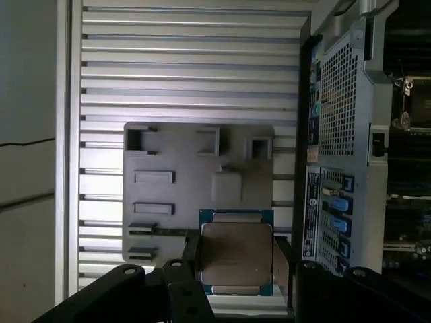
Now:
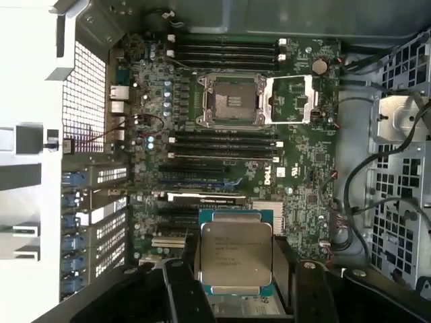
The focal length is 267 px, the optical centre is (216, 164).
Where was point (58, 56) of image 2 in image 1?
[365, 59]
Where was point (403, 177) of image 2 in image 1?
out of view
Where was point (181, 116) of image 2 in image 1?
hidden
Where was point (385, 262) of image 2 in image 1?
out of view
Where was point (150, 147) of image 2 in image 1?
hidden
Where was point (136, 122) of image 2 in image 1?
hidden
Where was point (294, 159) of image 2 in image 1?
out of view
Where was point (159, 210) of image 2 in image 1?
hidden
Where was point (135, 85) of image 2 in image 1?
hidden
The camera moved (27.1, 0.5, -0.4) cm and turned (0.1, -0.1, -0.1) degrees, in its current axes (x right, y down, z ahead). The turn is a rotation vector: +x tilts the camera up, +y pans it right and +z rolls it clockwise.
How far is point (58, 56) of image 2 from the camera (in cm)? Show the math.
Match in image 1: (365, 59)
Lens distortion: small
Without the rotation = (365, 59) rotated by (-0.1, 0.1, 0.1) degrees = (366, 60)
Shift in x = 366 - 58 = 308 px
Pixels from centre = 366 - 216 = 150 px
Depth = (focal length × move right - pixels from centre × move ahead) / shift = (267 × 27.1 - 150 × (-0.4)) / 308 = (7235.7 - (-60)) / 308 = 7295.7 / 308 = 23.7 cm
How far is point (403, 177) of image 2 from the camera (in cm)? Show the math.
Match in image 1: out of view, so can't triangulate
Estimated depth ≈ 32.0 cm
